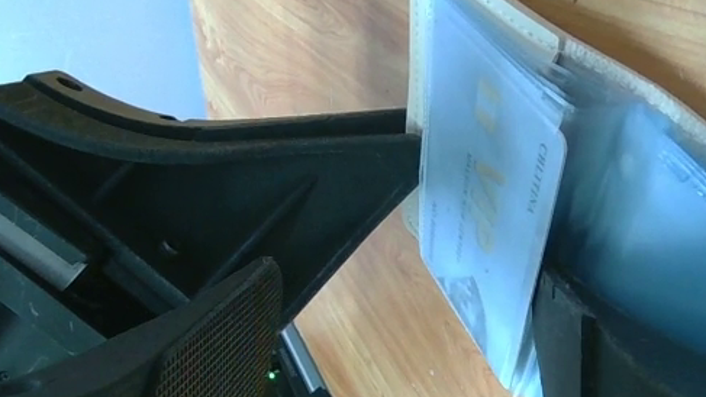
What distance lies between the protruding card located at column 489, row 189 and the tips of the gripper? [centimetres] Leave out the unit.
=> 2.9
